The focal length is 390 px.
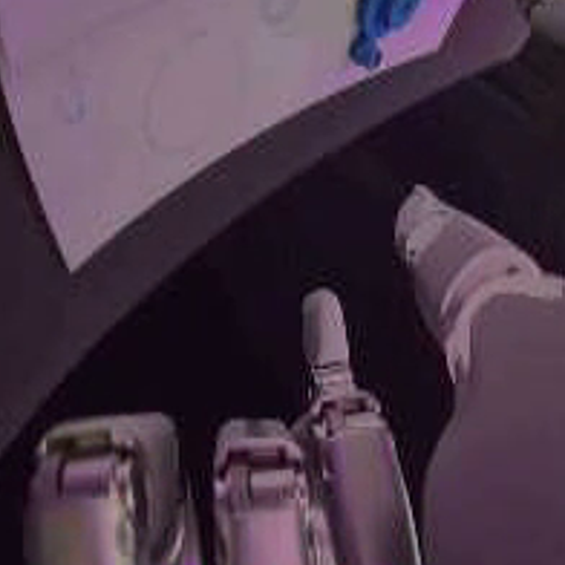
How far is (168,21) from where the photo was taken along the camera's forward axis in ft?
0.56

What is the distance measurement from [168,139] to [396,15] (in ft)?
0.56

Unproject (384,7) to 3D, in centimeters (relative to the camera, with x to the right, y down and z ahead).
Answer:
(6.0, -16.0, 25.5)

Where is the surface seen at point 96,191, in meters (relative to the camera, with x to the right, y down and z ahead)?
(-0.099, -0.040, 0.203)

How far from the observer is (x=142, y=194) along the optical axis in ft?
0.77

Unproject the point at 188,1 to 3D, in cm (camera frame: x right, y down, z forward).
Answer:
(-4.9, -10.2, 17.0)

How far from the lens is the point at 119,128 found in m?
0.19

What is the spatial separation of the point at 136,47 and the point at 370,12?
0.16 meters

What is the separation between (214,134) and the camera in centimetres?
25.1

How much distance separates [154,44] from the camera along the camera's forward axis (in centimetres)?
17.4

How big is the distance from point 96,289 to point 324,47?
0.655 ft

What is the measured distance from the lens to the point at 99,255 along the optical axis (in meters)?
0.25

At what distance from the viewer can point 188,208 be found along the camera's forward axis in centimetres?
29.7

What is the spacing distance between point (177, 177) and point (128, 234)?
0.04 m

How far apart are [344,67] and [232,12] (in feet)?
0.45

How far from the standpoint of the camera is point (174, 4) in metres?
0.17

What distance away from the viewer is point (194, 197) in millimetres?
294
